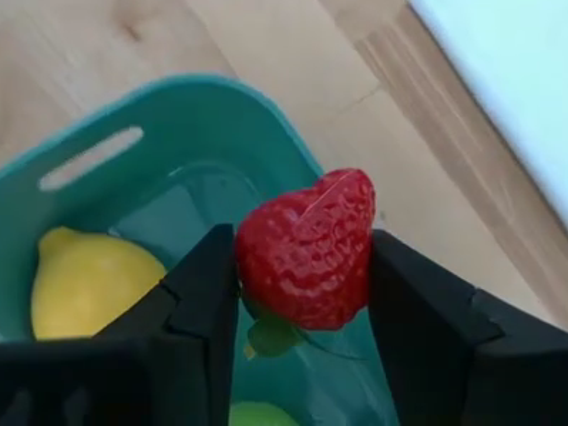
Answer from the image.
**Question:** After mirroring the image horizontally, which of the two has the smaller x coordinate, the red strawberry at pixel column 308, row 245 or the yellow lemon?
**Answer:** the red strawberry

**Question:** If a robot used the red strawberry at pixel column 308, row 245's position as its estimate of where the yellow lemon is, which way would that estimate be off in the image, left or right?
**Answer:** right

